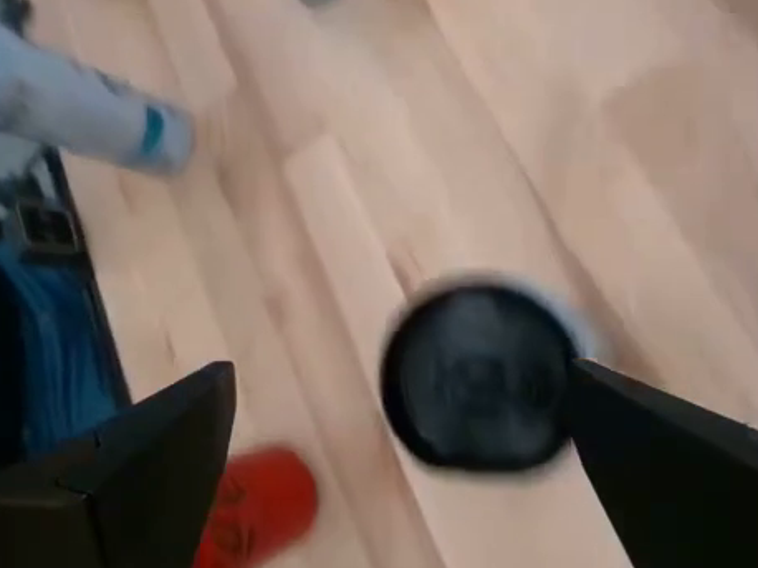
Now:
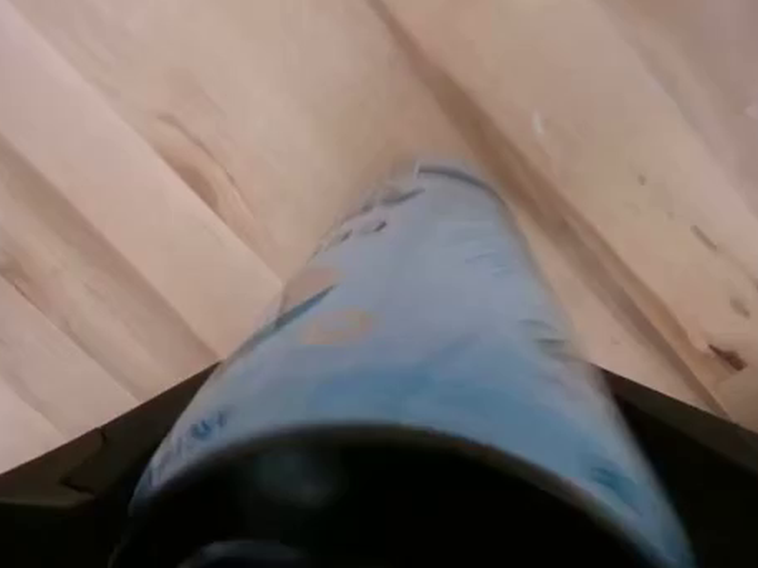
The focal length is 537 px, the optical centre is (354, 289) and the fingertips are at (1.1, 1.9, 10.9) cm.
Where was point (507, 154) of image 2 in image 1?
[588, 287]
